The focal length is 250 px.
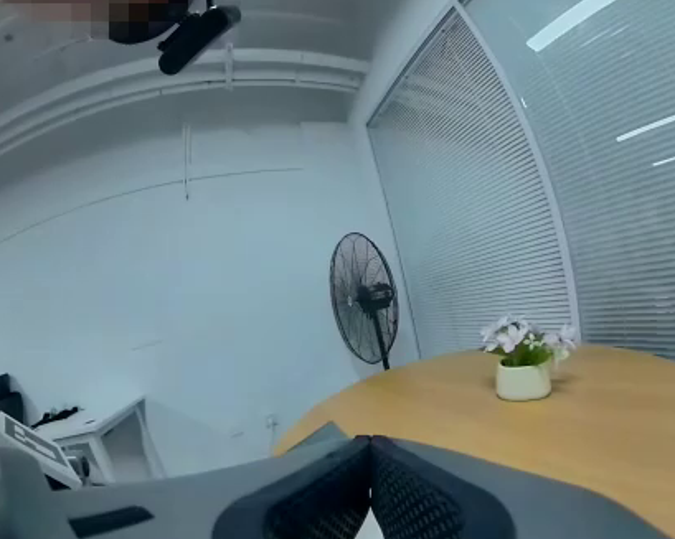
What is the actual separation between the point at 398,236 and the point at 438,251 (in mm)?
399

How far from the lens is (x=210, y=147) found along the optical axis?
5.853 feet

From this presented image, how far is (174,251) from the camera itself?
155.7 cm

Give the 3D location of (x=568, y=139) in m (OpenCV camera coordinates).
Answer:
(0.763, -0.492, 0.616)

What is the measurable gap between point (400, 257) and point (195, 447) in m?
1.905

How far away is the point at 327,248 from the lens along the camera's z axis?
182.8 centimetres

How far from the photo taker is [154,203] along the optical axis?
158.7 cm

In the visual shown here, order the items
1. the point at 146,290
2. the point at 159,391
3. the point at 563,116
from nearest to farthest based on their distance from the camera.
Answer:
the point at 563,116 → the point at 159,391 → the point at 146,290

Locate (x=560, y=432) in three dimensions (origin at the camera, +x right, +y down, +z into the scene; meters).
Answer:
(0.358, 0.255, 0.252)

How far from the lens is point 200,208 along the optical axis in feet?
5.462

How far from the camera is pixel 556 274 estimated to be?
0.713 metres

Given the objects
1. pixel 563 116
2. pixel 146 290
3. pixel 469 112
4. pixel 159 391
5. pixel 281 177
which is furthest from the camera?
pixel 281 177

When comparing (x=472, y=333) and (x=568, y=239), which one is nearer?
(x=568, y=239)

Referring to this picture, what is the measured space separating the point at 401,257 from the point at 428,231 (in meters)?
0.329

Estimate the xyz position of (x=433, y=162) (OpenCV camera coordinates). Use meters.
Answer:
(0.507, -0.604, 1.286)

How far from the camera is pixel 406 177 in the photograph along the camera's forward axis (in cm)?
152.9

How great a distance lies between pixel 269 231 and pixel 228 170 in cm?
57.1

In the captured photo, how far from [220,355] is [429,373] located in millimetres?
1325

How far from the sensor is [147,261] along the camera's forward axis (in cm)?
149.8

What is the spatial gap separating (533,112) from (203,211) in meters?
1.894

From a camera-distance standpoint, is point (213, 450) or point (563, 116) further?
point (213, 450)

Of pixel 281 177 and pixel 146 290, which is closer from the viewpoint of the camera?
pixel 146 290

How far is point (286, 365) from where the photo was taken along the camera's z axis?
1.585m
